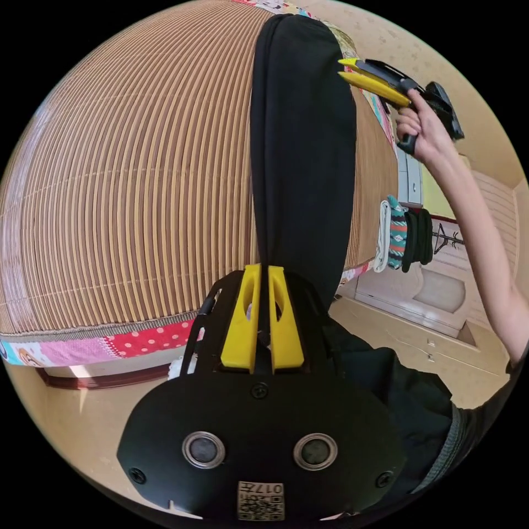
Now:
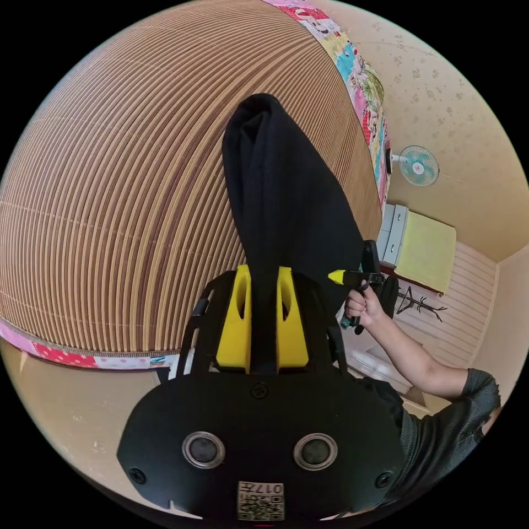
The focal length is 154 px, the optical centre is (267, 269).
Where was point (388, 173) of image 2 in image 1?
[387, 113]
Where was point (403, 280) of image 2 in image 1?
[432, 218]
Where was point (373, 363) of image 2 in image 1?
[421, 310]
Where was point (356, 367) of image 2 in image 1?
[405, 317]
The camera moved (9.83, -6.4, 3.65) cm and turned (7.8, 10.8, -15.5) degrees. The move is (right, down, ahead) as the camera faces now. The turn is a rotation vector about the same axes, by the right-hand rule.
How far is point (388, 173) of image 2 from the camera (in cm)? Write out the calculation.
In image 1: (387, 113)
Lens distortion: too large to triangulate
Depth by eye ≈ 91.0 cm
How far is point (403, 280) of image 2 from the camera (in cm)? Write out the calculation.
In image 1: (432, 218)
Lens distortion: too large to triangulate
Depth by eye ≈ 175.4 cm
